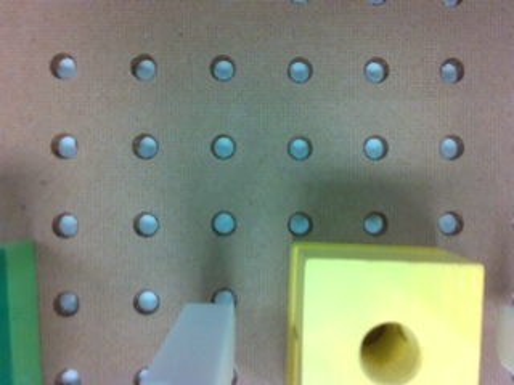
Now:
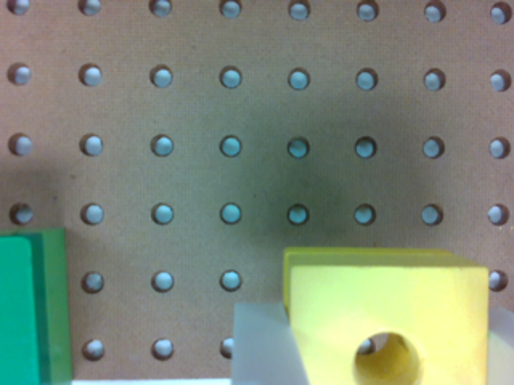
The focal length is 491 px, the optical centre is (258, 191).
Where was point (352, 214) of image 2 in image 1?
[361, 223]
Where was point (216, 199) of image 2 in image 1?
[207, 207]
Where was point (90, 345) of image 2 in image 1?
[65, 376]
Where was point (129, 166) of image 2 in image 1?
[107, 170]
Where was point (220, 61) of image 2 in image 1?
[211, 50]
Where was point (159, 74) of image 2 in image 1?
[142, 65]
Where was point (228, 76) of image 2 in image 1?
[220, 67]
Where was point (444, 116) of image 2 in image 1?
[463, 112]
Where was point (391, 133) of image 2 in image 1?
[404, 132]
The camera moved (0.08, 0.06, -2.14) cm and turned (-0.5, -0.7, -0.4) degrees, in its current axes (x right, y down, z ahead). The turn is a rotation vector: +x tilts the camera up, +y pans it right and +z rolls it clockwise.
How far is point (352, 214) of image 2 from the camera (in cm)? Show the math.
Match in image 1: (361, 223)
Lens distortion: small
Corrected for the turn = (361, 223) rotated by (0.5, 0.7, 0.4) degrees = (367, 220)
Shift in x = 367 - 352 = 15 px
Pixels from centre = 367 - 258 = 109 px
Depth = (focal length * move right - pixels from centre * move ahead) / shift = (491 * 0.08 - 109 * (-2.14)) / 15 = (39.28 - (-233.26)) / 15 = 272.54 / 15 = 18.2 cm
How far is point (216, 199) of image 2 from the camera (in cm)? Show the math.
Match in image 1: (207, 207)
Lens distortion: small
Corrected for the turn = (207, 207) rotated by (0.5, 0.7, 0.4) degrees = (213, 202)
Shift in x = 213 - 216 = -3 px, too small to triangulate
Depth by eye ≈ 18.3 cm
